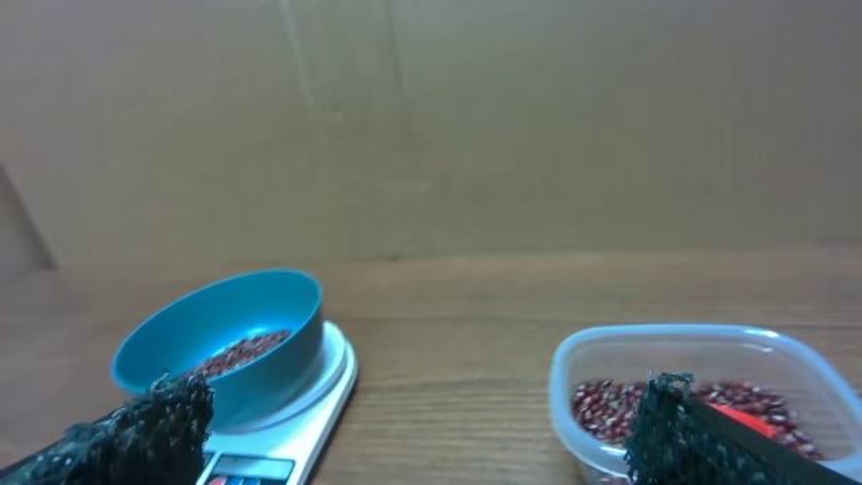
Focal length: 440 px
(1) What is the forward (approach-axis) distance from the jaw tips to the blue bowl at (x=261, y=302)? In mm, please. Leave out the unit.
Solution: 313
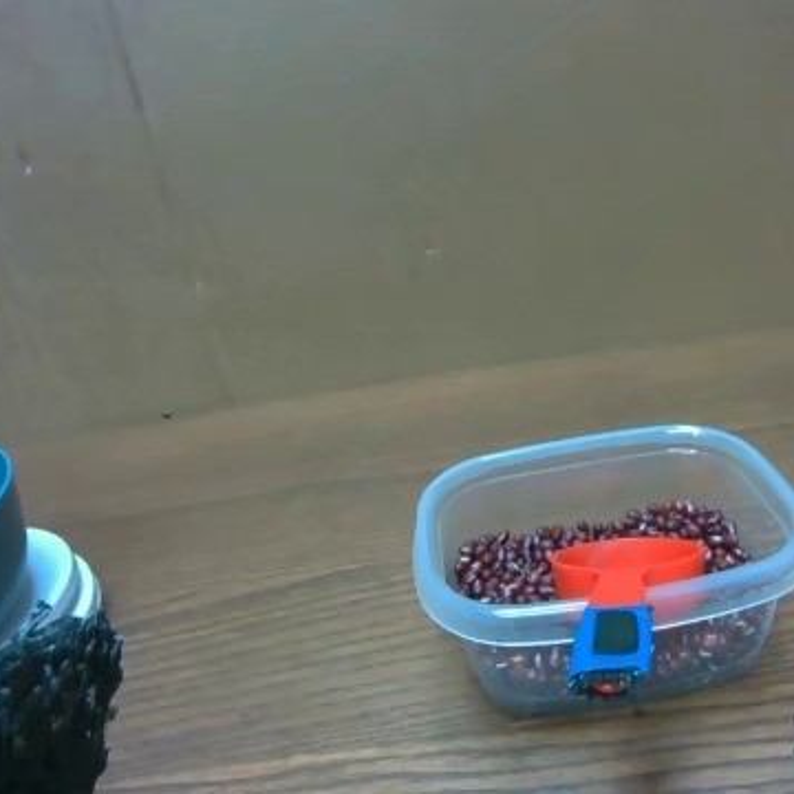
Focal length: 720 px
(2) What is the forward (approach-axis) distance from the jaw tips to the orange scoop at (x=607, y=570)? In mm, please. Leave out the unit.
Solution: 151
